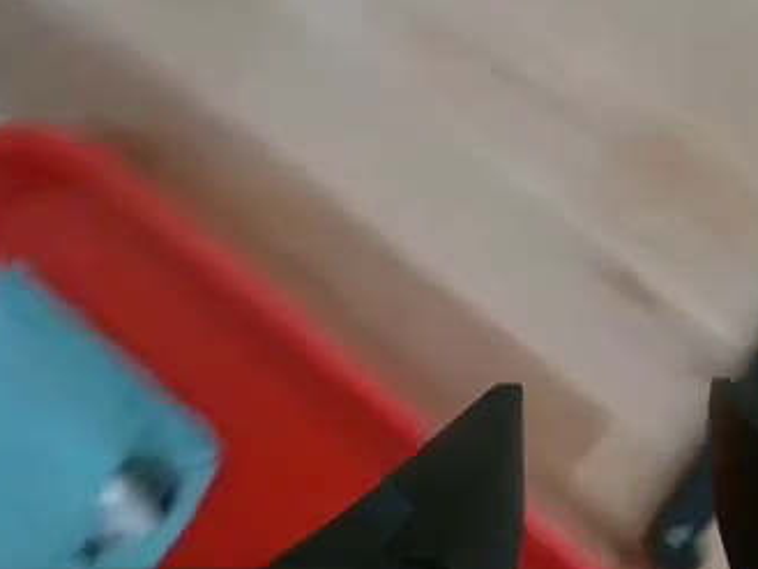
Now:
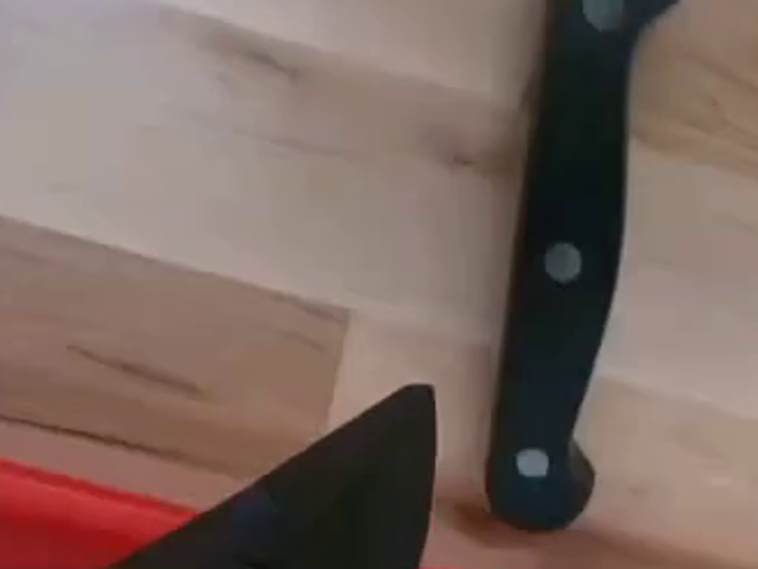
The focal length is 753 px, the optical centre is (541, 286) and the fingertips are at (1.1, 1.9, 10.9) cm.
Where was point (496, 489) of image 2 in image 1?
[652, 542]
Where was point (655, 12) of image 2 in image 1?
out of view
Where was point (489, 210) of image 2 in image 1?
[705, 394]
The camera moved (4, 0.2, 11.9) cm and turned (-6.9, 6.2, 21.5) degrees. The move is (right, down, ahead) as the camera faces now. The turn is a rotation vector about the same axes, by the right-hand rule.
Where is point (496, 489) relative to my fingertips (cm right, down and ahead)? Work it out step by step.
In image 1: (652, 542)
Lens distortion: small
With the camera's turn undone = (652, 542) rotated by (6.9, -6.2, -21.5) degrees = (635, 403)
Shift in x = 635 - 496 = 139 px
Pixels from centre = 635 - 541 = 94 px
Depth = (focal length * move right - pixels from centre * move ahead) / shift = (753 * 4 - 94 * 11.9) / 139 = (3012 - 1118.6) / 139 = 1893.4 / 139 = 13.6 cm
Right of the camera = (x - centre x) * depth / focal length = (496 - 541) * 13.6 / 753 = -0.8 cm
Down from the camera = (y - centre y) * depth / focal length = (489 - 286) * 13.6 / 753 = 3.7 cm
From the fingertips = (right, down, depth) - fingertips = (-0.8, 3.7, 13.6) - (1.1, 1.9, 10.9) = (-1.9, 1.8, 2.7) cm
Is that point where the fingertips would close? no
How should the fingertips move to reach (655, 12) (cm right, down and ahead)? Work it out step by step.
In image 1: out of view, so can't triangulate
Depth by eye: about 11.0 cm
Right of the camera = (x - centre x) * depth / focal length = (655 - 541) * 11.0 / 753 = 1.7 cm
Down from the camera = (y - centre y) * depth / focal length = (12 - 286) * 11.0 / 753 = -4.0 cm
From the fingertips = (right, down, depth) - fingertips = (1.7, -4.0, 11.0) - (1.1, 1.9, 10.9) = (0.6, -5.9, 0.1) cm
Is that point where the fingertips would close? no
